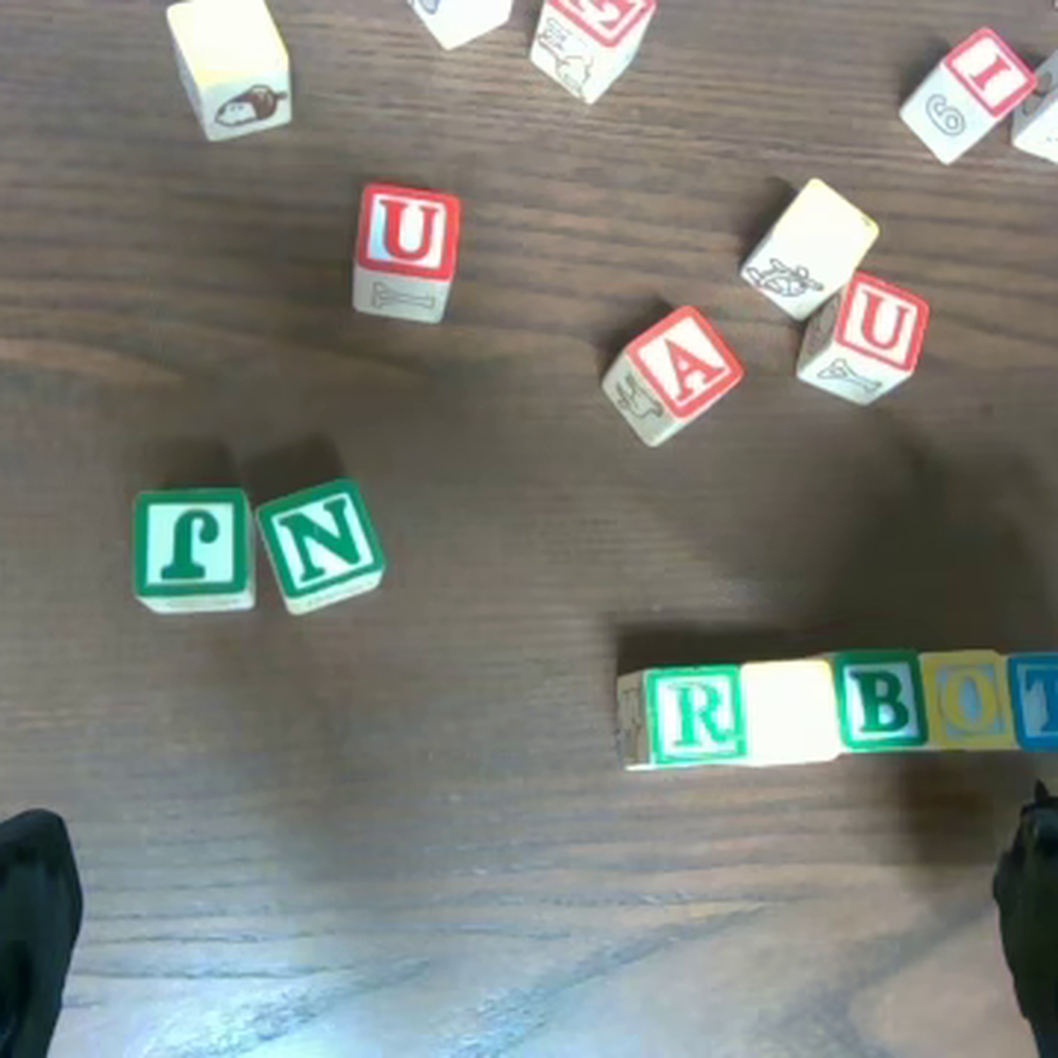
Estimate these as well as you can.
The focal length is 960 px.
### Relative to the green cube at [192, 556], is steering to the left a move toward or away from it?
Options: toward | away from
toward

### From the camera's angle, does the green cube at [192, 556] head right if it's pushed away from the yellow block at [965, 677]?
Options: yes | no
no

